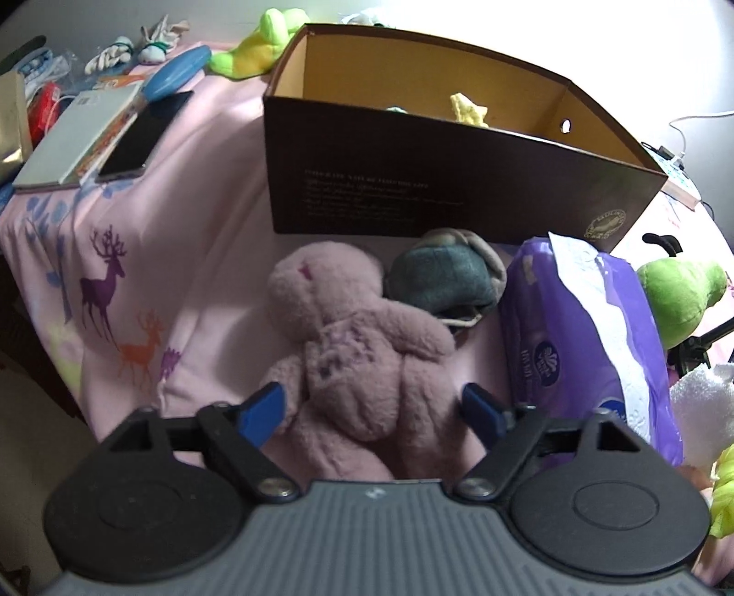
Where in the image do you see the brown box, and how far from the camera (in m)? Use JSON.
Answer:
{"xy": [413, 184], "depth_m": 0.202}

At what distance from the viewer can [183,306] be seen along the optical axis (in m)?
0.21

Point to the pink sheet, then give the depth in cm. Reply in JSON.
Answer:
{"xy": [192, 193], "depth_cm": 27.2}

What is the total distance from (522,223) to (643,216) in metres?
0.29

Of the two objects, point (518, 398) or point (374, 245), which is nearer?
point (518, 398)

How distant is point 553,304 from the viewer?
171 millimetres

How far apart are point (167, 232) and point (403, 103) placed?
0.29 m

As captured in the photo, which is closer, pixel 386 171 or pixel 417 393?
pixel 417 393

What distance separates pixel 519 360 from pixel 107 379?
0.36 meters

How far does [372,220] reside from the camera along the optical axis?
0.24 meters

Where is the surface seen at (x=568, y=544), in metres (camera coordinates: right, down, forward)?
(0.033, 0.041, 0.041)

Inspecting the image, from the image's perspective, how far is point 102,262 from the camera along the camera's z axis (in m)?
0.25

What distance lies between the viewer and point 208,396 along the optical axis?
0.18 m

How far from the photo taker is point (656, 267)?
0.688ft

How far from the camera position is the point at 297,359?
16.3cm

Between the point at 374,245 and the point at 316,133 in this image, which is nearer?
the point at 316,133

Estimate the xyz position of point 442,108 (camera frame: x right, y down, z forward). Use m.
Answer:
(0.076, -0.235, 0.354)

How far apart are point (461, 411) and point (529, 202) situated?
0.533 feet

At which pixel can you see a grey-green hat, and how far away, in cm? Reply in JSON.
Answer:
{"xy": [447, 282], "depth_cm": 18.2}

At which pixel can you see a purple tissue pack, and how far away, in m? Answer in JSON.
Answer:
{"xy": [578, 330], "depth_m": 0.151}

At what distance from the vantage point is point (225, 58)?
1.243ft
